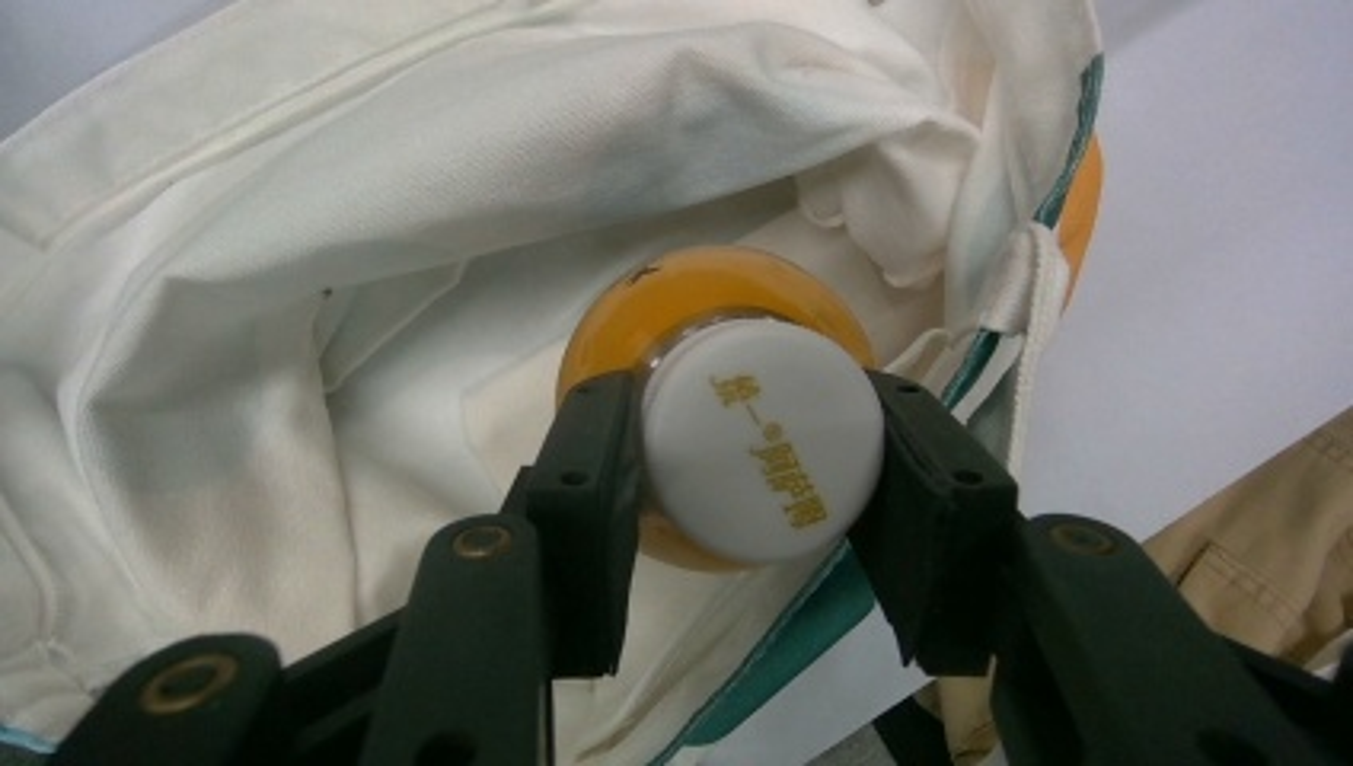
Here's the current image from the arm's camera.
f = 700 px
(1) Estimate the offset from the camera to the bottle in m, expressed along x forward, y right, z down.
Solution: (0.089, 0.008, -0.005)
